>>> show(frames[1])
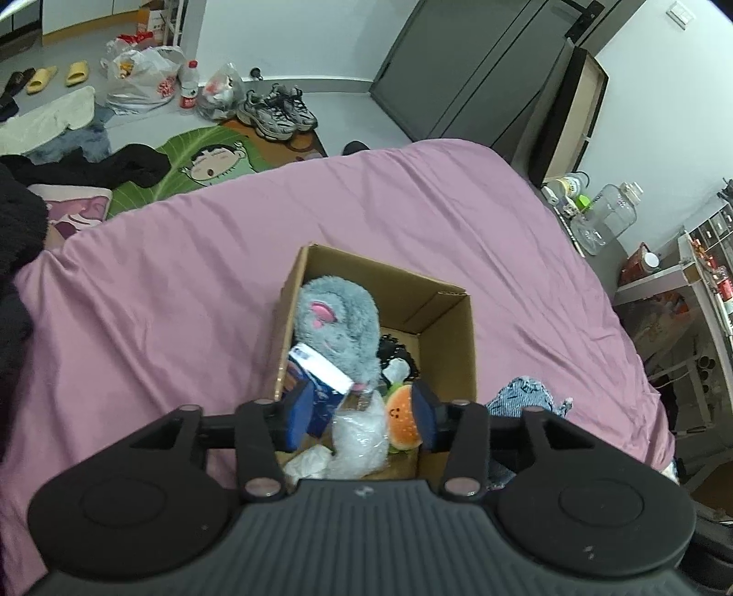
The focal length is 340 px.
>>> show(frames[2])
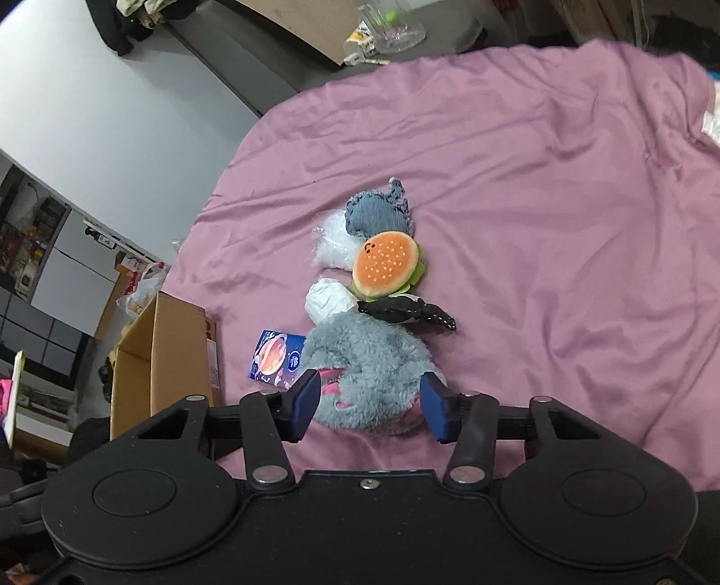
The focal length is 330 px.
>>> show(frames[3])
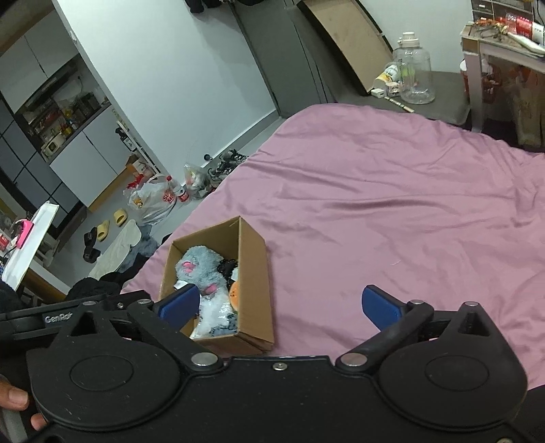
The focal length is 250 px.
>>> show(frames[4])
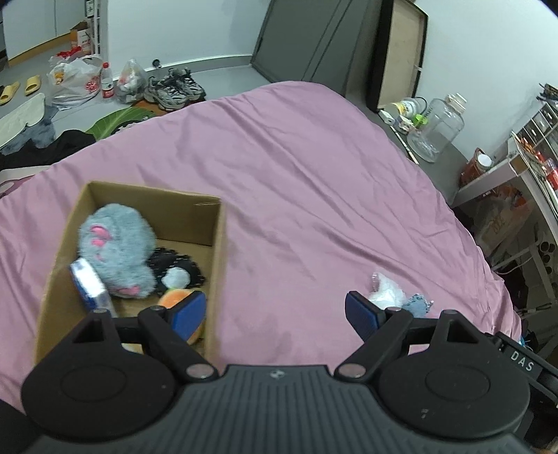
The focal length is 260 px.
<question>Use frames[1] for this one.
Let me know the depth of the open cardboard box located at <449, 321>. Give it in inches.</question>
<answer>It's about 12.3 in away.</answer>
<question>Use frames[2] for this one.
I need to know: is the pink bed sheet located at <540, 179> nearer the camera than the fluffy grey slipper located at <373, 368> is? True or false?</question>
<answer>false</answer>
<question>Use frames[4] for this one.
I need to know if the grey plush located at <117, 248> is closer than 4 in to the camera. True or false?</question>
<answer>false</answer>
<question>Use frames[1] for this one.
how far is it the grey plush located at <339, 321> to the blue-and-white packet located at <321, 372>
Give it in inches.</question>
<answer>About 2.1 in apart.</answer>
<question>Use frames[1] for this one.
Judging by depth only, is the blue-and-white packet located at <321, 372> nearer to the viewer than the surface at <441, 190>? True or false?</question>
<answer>true</answer>
